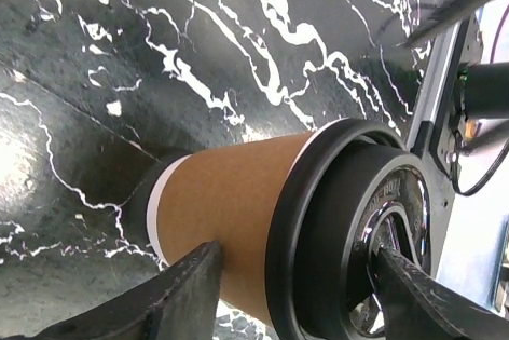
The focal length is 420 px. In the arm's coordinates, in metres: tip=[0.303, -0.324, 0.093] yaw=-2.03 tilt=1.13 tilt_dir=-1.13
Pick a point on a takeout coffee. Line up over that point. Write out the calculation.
Takeout coffee: pixel (231, 209)
Where the gripper would land: (301, 256)
Offset right in the picture ≈ -0.022 m
Offset up in the picture ≈ 0.018 m
Picture right, in the arm's axes = (cos(yaw), sin(yaw)) = (cos(-2.03), sin(-2.03)) = (-0.443, -0.896)
Picture up, in the arm's axes = (-sin(yaw), cos(yaw)) = (0.896, -0.443)
Move = offset right * picture right + offset up * picture up = -0.022 * (-0.443, -0.896) + 0.018 * (0.896, -0.443) = (0.026, 0.012) m
New position = tip + move = (0.303, -0.324) + (0.026, 0.012) = (0.329, -0.312) m
Length of the move = sqrt(0.026^2 + 0.012^2) = 0.029 m
Lined up already (within 0.02 m)? 0.029 >= 0.02, so no
